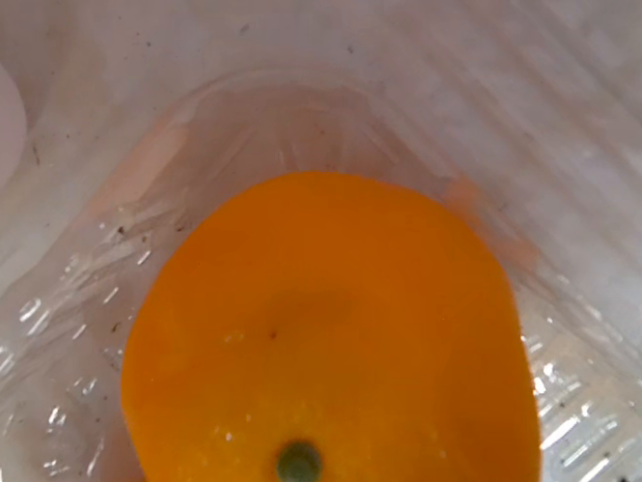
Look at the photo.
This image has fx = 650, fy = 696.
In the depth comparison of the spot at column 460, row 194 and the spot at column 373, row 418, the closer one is the spot at column 373, row 418.
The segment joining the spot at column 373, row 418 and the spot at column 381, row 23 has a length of 0.083 m.
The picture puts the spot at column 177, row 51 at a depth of 0.148 m.
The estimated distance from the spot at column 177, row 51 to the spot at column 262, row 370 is 0.080 m.
